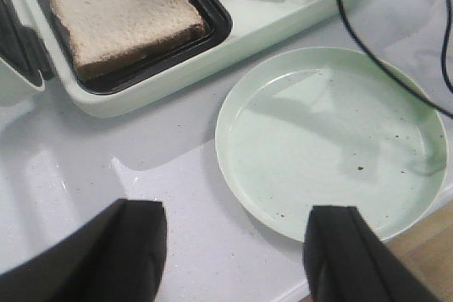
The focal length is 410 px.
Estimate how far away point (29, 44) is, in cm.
32.2
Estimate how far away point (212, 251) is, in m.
0.317
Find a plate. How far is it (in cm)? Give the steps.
Position in the image: (317, 129)
Opposite edges: (240, 80), (416, 220)
Span in the image = √((416 − 240)² + (220 − 80)²) = 225 px
True span ≈ 18.2 cm
Distance = focal length × true span ÷ span in the image = 410 × 18.2 ÷ 225 = 33.2 cm
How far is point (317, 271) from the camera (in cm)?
10.1
